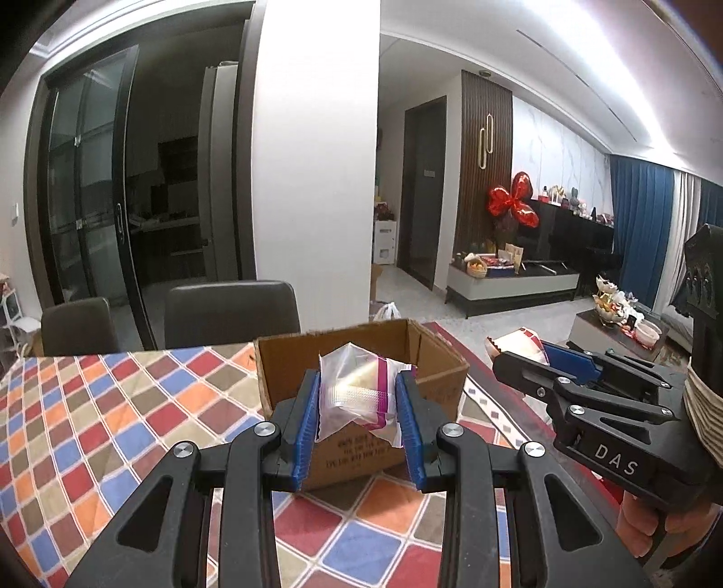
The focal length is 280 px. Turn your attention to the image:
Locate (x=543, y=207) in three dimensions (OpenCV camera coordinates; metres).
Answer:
(2.004, -1.077, 2.382)

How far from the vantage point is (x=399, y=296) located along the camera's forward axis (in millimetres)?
2734

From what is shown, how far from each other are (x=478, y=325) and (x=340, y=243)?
58.06 inches

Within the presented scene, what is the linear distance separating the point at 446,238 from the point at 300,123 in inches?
73.25

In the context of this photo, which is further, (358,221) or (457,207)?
(457,207)

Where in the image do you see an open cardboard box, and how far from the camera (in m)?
(441, 385), 0.285 m

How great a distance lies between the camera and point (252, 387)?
0.47 metres

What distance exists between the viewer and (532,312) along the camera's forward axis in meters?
2.47

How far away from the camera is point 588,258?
2.70 m

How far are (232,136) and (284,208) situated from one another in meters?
0.45

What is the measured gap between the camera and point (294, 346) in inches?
14.35

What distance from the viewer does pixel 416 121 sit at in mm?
2659

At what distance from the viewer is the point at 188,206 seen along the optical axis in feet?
8.93

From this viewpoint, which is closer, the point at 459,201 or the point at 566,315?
the point at 459,201

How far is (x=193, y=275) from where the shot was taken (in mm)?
2839

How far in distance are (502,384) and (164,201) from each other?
3.68m

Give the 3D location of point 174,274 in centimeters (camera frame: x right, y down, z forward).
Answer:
(-217.3, -39.1, 275.5)

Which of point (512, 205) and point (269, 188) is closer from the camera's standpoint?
point (269, 188)
